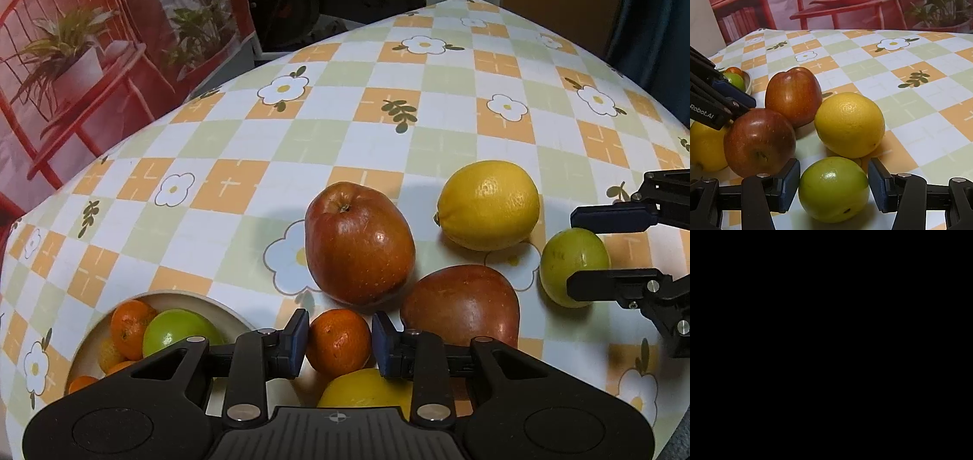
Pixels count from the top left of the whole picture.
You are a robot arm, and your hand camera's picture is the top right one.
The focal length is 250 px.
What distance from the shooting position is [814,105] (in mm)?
260

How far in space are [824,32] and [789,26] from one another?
0.43 metres

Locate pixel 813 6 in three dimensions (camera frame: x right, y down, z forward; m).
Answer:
(-0.070, -0.412, 0.892)

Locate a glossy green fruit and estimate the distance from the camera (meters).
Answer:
[834,189], 0.131 meters

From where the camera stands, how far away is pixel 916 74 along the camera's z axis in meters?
0.31

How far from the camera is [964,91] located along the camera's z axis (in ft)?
0.84

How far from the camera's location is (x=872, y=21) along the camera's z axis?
38.00 inches

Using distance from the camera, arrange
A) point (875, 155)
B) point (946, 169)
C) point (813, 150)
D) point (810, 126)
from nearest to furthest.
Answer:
point (946, 169) → point (875, 155) → point (813, 150) → point (810, 126)

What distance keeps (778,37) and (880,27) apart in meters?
0.55

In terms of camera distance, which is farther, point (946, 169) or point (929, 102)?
point (929, 102)

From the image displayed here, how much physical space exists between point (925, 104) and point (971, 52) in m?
0.15

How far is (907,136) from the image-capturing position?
226 millimetres

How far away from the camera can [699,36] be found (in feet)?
3.66

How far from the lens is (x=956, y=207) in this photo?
0.226ft

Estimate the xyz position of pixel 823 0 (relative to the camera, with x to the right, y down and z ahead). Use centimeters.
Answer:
(-3.1, -43.7, 88.4)

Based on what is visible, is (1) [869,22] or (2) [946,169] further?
(1) [869,22]

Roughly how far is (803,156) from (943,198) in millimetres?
167

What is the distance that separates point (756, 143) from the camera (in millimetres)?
190
